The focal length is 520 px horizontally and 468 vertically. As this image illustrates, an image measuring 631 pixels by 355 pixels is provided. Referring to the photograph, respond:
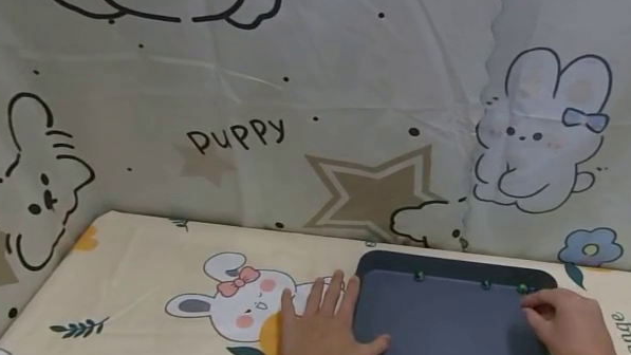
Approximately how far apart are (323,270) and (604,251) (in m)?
0.41

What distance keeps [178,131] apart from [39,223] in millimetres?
213

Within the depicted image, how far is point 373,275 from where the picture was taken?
706 millimetres

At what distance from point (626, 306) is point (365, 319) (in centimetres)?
36.8

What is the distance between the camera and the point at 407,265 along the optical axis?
2.332 feet

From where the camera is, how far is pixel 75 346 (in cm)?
66.0

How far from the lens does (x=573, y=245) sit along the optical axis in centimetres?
70.5

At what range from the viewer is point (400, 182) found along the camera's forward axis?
0.70 meters

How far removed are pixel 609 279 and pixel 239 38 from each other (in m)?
0.61

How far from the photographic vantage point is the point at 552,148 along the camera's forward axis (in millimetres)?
600

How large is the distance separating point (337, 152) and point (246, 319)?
26.2cm

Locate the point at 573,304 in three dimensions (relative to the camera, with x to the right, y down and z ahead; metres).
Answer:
(0.272, 0.150, 0.508)

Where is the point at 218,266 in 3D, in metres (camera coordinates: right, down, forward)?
(-0.130, 0.138, 0.743)

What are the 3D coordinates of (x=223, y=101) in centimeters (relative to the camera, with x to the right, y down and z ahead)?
(-10.9, -10.1, 66.9)

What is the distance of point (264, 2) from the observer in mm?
559

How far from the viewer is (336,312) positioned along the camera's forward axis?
0.62 m

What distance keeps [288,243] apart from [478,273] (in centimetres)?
27.4

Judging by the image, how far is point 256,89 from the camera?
2.087ft
